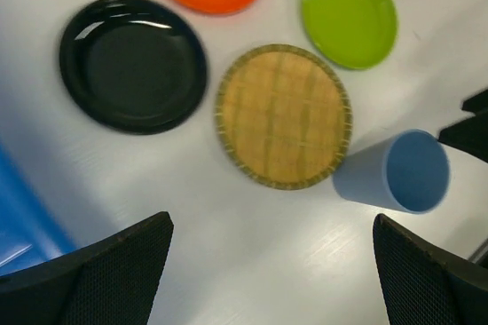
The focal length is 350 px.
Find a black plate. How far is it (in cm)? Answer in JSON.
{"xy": [134, 63], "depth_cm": 37.2}
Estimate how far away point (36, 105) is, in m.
0.343
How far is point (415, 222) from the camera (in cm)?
50.7
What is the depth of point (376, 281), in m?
0.477
